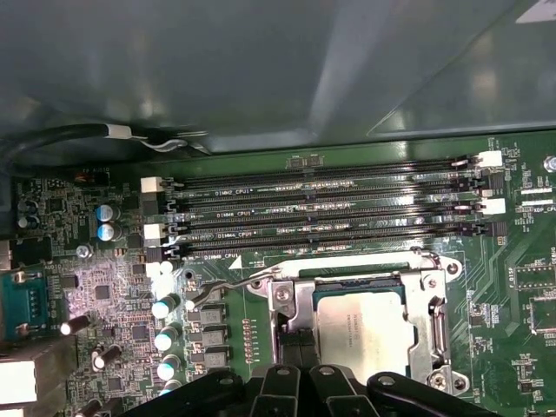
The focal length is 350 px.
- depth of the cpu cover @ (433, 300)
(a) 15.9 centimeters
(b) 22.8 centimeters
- a
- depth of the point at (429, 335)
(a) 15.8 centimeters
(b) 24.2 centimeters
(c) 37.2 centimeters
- a
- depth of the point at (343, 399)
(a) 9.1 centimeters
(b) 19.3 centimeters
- a
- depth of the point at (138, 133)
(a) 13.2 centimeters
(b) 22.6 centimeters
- a
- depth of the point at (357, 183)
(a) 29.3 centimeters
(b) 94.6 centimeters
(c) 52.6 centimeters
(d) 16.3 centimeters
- d
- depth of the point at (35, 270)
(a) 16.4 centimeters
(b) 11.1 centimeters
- a
